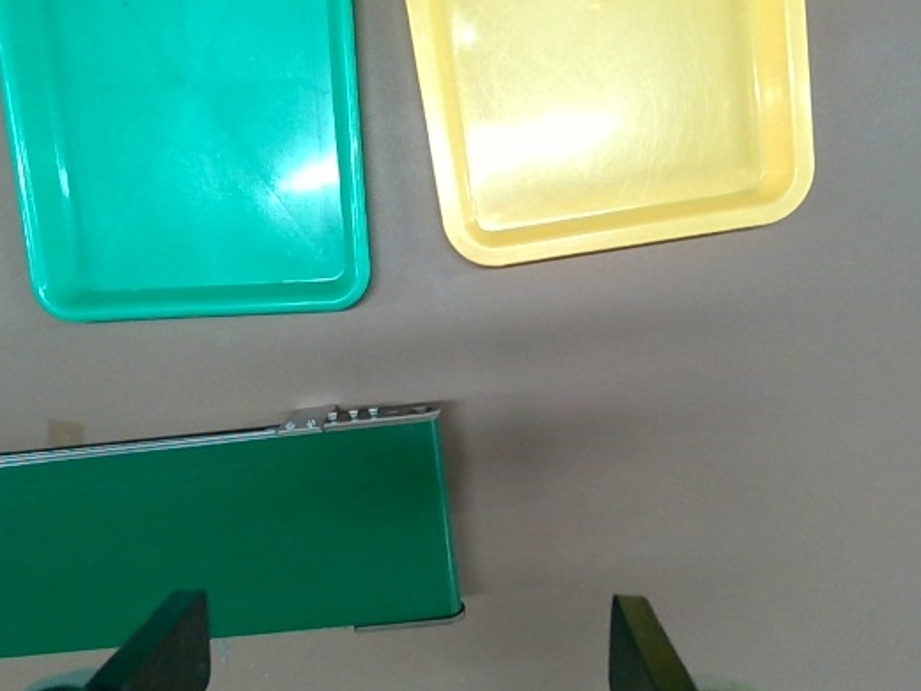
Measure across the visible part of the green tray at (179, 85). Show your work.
Real size ≈ 25.1 cm
Edges: (9, 131), (357, 109)
Apparent size = √((357 − 9)² + (131 − 109)²) = 349 px
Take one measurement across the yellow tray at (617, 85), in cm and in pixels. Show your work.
Real size ≈ 26.8 cm
Edges: (424, 101), (807, 80)
Apparent size = √((807 − 424)² + (101 − 80)²) = 384 px
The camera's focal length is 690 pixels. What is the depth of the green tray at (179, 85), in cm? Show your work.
Depth = focal length × real size ÷ apparent size = 690 × 25.1 ÷ 349 = 49.6 cm
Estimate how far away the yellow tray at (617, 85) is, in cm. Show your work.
Depth = focal length × real size ÷ apparent size = 690 × 26.8 ÷ 384 = 48.2 cm
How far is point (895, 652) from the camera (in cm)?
58.0
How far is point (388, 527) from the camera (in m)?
0.493
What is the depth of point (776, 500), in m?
0.557
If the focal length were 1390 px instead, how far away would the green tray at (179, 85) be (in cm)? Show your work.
Depth = focal length × real size ÷ apparent size = 1390 × 25.1 ÷ 349 = 100.0 cm
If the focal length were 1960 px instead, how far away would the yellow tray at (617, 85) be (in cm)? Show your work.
Depth = focal length × real size ÷ apparent size = 1960 × 26.8 ÷ 384 = 136.8 cm
